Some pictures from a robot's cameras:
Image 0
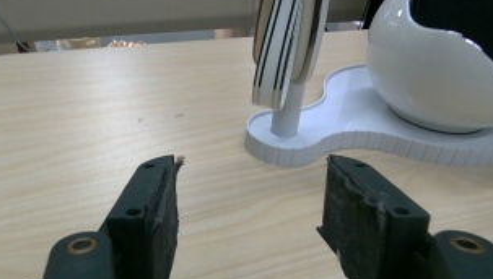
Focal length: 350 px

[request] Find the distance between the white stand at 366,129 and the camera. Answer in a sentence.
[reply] It's about 27.7 cm away.
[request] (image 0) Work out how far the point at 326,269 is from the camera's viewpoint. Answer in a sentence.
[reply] The depth is 17.6 cm.
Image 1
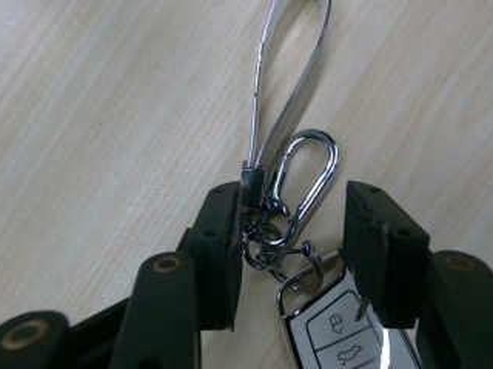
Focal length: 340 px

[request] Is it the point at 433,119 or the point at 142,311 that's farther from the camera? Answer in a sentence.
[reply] I'd go with the point at 433,119.
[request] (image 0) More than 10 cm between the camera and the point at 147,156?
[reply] yes
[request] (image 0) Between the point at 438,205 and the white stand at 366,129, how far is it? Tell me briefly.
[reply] 7.5 cm
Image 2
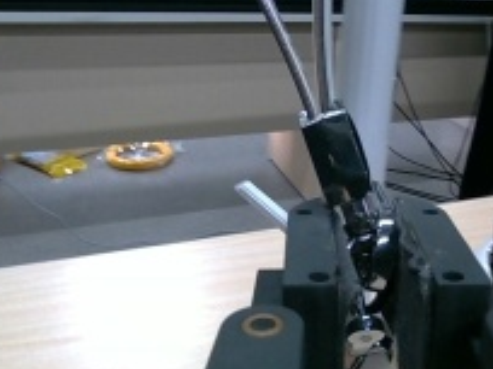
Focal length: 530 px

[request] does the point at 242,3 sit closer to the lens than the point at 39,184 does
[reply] yes
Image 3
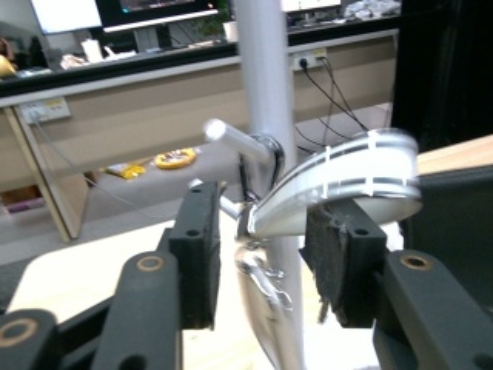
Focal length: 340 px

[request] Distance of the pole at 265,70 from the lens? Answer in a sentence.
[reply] That's 14.1 cm.
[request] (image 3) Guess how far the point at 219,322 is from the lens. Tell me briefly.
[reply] Approximately 30.4 cm.
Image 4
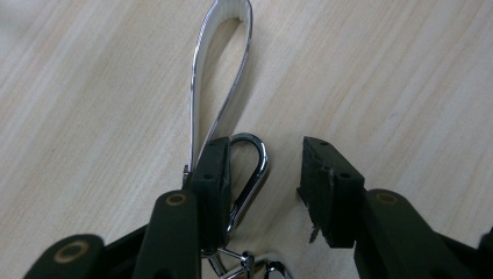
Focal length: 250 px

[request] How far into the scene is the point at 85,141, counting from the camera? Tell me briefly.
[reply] Estimated at 11.8 cm.
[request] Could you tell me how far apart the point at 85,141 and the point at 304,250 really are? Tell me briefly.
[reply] Somewhere around 11.2 cm.
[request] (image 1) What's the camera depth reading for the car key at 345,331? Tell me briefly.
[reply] Looks like 11.7 cm.
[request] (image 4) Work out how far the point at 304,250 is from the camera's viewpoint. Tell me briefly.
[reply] 10.9 cm.
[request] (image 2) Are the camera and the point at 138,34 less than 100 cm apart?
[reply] no
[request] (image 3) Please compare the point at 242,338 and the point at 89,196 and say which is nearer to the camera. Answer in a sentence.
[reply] It's the point at 242,338.
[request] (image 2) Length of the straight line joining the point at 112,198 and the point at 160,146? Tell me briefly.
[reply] approx 48.3 cm
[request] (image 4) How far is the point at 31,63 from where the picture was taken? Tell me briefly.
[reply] About 12.2 cm.
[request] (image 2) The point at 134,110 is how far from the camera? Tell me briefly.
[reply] About 157.4 cm from the camera.
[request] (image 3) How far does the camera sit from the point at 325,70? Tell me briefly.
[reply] Close to 167.8 cm.
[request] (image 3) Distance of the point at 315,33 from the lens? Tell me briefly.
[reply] About 147.6 cm.
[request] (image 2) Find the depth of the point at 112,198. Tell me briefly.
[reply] Close to 203.0 cm.
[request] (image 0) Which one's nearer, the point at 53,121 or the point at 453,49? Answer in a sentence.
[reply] That would be the point at 453,49.
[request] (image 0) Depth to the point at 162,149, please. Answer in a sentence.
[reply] The point at 162,149 sits about 25.5 cm away.
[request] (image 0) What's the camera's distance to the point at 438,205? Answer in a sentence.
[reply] It's about 22.9 cm away.
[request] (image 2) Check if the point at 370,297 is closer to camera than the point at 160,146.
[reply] yes
